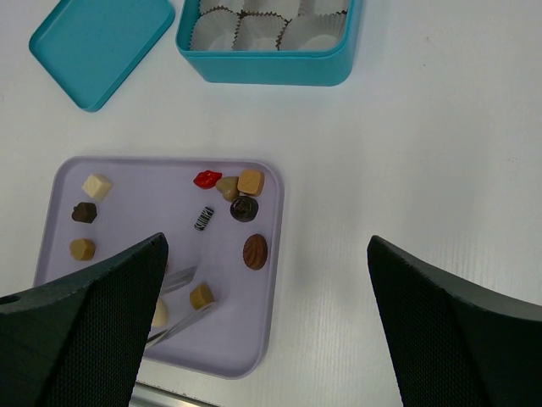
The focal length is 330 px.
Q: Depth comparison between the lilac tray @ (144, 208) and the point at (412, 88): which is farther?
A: The lilac tray @ (144, 208).
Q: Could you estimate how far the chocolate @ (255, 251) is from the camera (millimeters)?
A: Around 332 mm.
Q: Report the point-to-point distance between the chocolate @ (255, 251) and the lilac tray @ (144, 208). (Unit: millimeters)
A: Around 153 mm.
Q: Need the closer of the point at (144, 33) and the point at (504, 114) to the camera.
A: The point at (504, 114).
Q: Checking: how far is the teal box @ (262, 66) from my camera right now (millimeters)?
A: Around 337 mm.
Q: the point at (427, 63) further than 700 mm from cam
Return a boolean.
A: False
